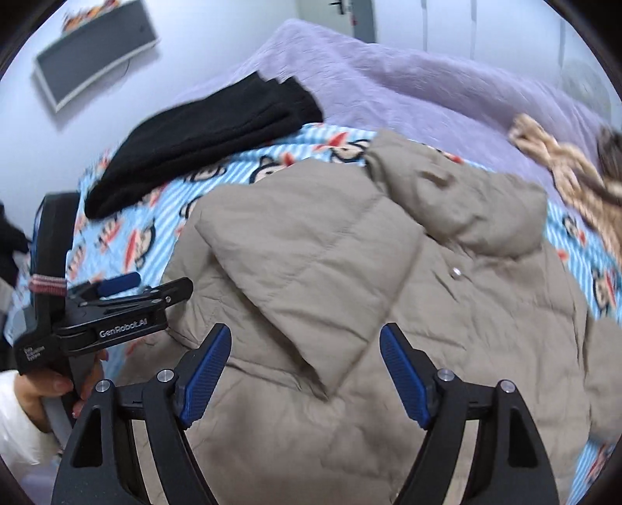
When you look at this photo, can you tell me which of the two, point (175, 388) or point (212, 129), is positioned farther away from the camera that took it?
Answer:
point (212, 129)
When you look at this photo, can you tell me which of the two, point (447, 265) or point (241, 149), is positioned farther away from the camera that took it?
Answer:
point (241, 149)
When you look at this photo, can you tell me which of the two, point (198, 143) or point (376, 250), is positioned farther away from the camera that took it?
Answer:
point (198, 143)
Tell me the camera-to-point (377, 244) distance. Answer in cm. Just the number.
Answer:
19.7
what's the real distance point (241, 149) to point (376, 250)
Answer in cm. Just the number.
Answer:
26.8
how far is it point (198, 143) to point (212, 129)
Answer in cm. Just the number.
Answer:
4.4
